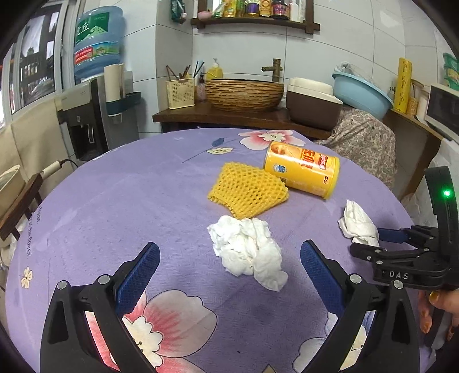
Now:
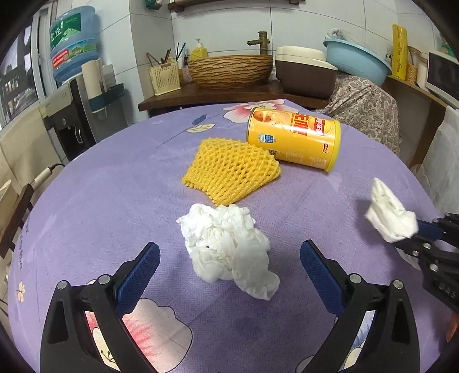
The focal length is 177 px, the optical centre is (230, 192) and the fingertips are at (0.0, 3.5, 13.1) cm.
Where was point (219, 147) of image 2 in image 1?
[241, 171]
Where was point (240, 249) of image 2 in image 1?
[260, 251]
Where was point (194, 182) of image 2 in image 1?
[219, 198]
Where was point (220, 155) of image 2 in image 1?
[241, 178]
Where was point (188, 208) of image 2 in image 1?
[216, 218]
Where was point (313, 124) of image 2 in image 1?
[318, 159]
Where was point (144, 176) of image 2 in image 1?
[173, 188]
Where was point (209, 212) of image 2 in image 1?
[238, 222]
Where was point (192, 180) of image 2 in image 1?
[217, 196]
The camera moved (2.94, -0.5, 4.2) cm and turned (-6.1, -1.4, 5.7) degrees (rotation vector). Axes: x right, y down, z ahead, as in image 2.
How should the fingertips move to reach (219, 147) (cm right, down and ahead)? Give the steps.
Match in image 1: (241, 171)
Lens distortion: small
Corrected for the turn = (241, 171) rotated by (6.1, 1.4, -5.7) degrees = (242, 150)
Shift in x = 242 − 219 = 23 px
Pixels from centre = 242 − 230 = 12 px
Depth = (focal length × move right − pixels from centre × move ahead) ÷ shift = (177 × 2.94 − 12 × 4.2) ÷ 23 = (520.38 − 50.4) ÷ 23 = 469.98 ÷ 23 = 20.4 cm
Right of the camera = (x − centre x) × depth ÷ focal length = (219 − 230) × 20.4 ÷ 177 = -1.3 cm
Down from the camera = (y − centre y) × depth ÷ focal length = (147 − 192) × 20.4 ÷ 177 = -5.2 cm
Offset = (right, down, depth) − fingertips = (-1.3, -5.2, 20.4) − (0.0, 3.5, 13.1) = (-1.3, -8.7, 7.3) cm
Is that point where the fingertips would close? no
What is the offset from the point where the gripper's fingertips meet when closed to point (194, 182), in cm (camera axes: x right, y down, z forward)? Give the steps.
Match in image 1: (219, 198)
Lens distortion: small
Corrected for the turn = (219, 198) rotated by (6.1, 1.4, -5.7) degrees = (223, 180)
Shift in x = 223 − 194 = 29 px
Pixels from centre = 223 − 230 = -7 px
Depth = (focal length × move right − pixels from centre × move ahead) ÷ shift = (177 × 2.94 − (-7) × 4.2) ÷ 29 = (520.38 − (-29.4)) ÷ 29 = 549.78 ÷ 29 = 19.0 cm
Right of the camera = (x − centre x) × depth ÷ focal length = (194 − 230) × 19.0 ÷ 177 = -3.9 cm
Down from the camera = (y − centre y) × depth ÷ focal length = (182 − 192) × 19.0 ÷ 177 = -1.1 cm
Offset = (right, down, depth) − fingertips = (-3.9, -1.1, 19.0) − (0.0, 3.5, 13.1) = (-3.9, -4.6, 5.9) cm
Is that point where the fingertips would close? no
